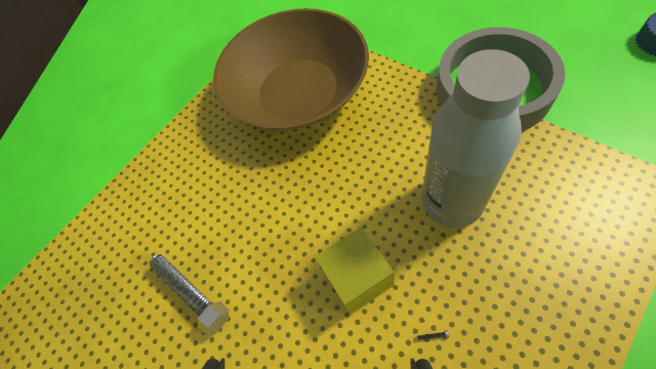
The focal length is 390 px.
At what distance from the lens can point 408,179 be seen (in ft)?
0.97

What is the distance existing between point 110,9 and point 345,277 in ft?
1.43

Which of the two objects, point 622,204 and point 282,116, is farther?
point 282,116

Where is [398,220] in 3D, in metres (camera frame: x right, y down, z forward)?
(0.051, 0.027, 0.283)

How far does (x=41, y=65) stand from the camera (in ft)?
1.86

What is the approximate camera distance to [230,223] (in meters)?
0.30

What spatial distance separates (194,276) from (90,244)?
98 mm

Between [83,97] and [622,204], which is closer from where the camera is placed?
[622,204]

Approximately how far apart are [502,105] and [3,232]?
39.7 cm

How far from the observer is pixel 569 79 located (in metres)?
0.32

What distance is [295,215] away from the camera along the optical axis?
29.7 cm

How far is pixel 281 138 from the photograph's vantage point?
1.091ft

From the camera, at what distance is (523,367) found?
9.02 inches

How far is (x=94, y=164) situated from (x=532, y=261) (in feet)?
1.20

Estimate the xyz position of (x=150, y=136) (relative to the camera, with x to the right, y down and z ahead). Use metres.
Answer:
(-0.164, -0.044, 0.356)

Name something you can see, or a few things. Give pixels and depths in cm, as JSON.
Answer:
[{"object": "bolt", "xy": [434, 335], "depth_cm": 24.1}, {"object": "bottle", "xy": [474, 137], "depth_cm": 18.6}, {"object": "bowl", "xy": [291, 69], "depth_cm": 36.3}, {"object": "block", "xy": [356, 270], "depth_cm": 23.5}]

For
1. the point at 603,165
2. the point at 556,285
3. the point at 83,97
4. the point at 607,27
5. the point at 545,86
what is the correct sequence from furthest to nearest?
the point at 83,97, the point at 607,27, the point at 545,86, the point at 603,165, the point at 556,285

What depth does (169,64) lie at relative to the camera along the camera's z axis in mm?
398
